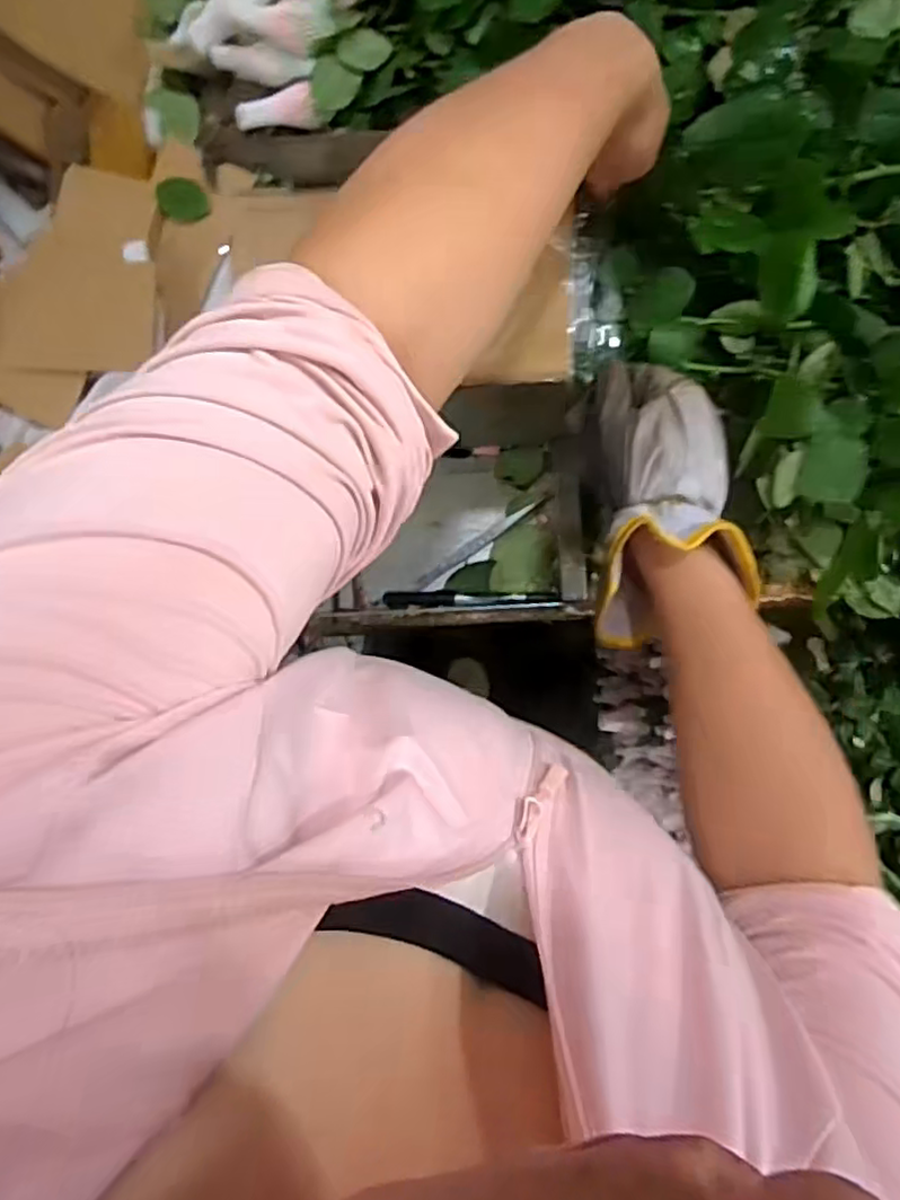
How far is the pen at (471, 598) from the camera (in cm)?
59.8
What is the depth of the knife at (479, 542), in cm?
60.2
